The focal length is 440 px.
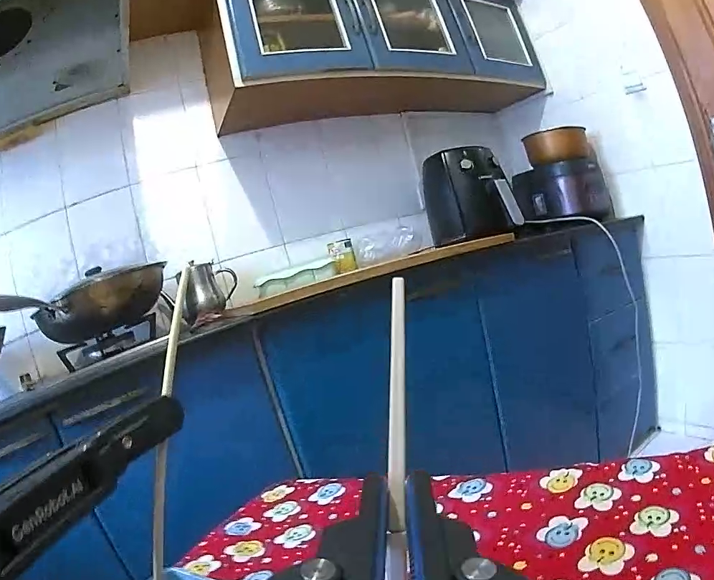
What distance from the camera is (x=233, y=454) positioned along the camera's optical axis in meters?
0.692

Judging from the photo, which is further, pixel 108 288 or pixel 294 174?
pixel 294 174

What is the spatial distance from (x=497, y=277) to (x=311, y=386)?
0.490 m

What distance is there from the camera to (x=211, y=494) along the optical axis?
2.193 ft

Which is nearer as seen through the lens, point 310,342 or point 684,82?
point 310,342

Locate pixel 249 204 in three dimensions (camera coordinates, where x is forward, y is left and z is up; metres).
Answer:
(1.252, 0.315, 0.257)

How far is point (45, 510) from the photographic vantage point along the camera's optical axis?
9.2 centimetres

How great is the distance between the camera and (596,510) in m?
0.275

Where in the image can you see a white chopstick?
(397, 391)

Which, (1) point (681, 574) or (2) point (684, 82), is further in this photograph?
(2) point (684, 82)

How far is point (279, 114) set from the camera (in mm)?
1213

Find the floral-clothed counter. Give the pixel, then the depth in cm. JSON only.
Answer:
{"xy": [713, 520], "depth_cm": 20.5}

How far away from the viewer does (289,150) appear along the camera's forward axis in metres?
1.312

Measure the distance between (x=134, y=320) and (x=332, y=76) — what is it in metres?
0.756

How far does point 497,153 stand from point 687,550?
5.490ft

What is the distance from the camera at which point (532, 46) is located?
54.99 inches

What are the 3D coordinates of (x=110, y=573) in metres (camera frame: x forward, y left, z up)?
(0.566, 0.456, -0.469)

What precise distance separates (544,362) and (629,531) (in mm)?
826

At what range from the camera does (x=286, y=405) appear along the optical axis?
0.739m
